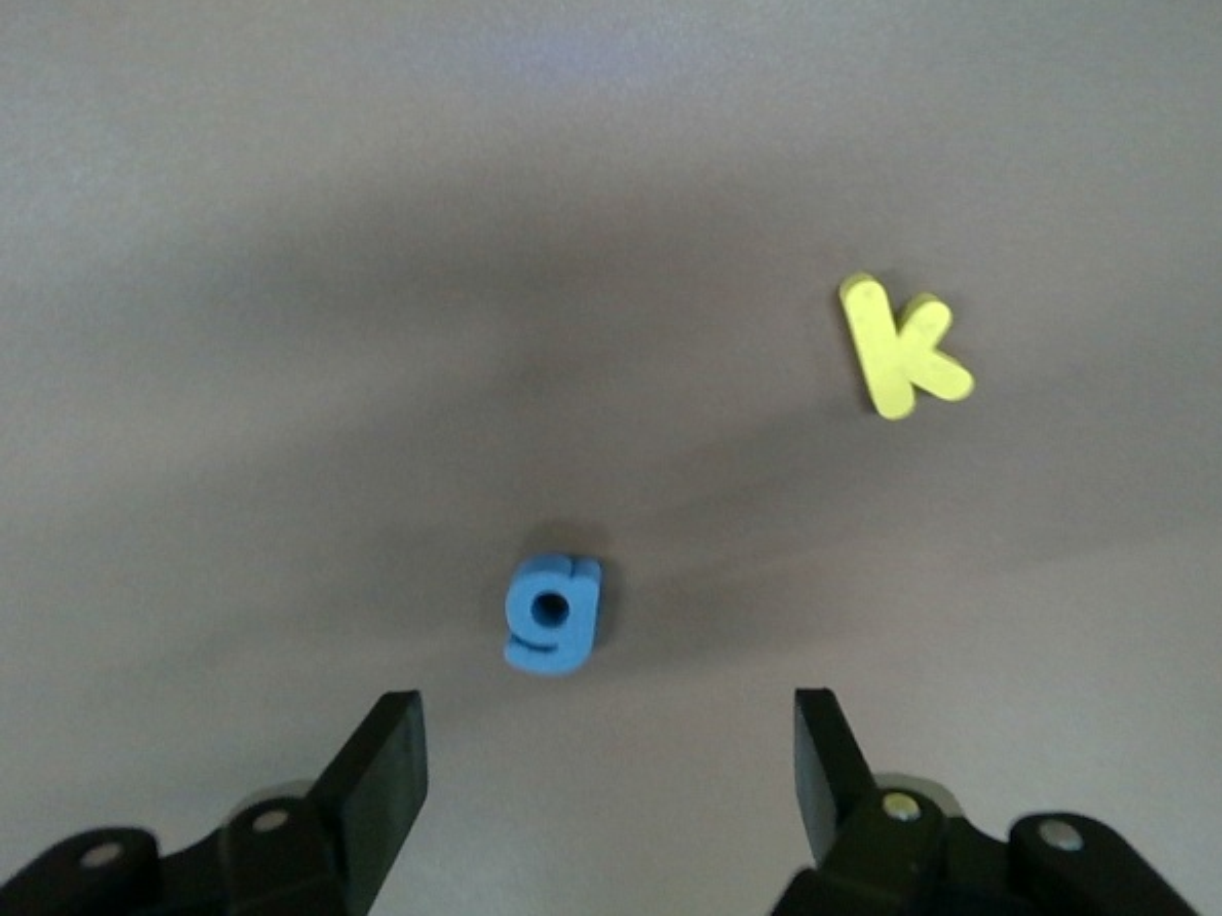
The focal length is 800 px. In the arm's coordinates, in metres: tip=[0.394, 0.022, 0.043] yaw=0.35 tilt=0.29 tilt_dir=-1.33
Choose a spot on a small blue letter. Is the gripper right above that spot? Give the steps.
Small blue letter: pixel (555, 596)
Spot straight below the gripper: (624, 580)
Offset right in the image ≈ -0.018 m
Offset up in the image ≈ -0.004 m
Image right, in the arm's axes = (cos(yaw), sin(yaw)) = (cos(0.35), sin(0.35)) = (0.939, 0.343)
Image up, in the arm's axes = (-sin(yaw), cos(yaw)) = (-0.343, 0.939)
Move = offset right * image right + offset up * image up = -0.018 * (0.939, 0.343) + (-0.004) * (-0.343, 0.939) = (-0.016, -0.010) m
Goal = tip + move = (0.394, 0.022) + (-0.016, -0.010) = (0.378, 0.012) m
Length of the move = sqrt((-0.016)^2 + (-0.010)^2) = 0.019 m
Lined up (within 0.02 m)? 0.019 < 0.02, so yes
